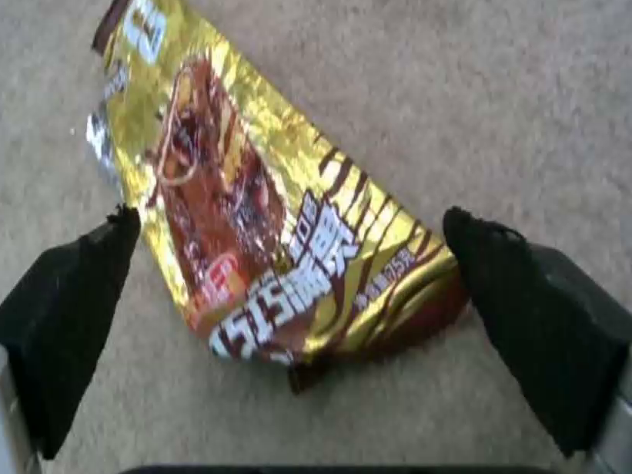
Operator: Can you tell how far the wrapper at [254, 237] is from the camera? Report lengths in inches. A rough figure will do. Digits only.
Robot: 5
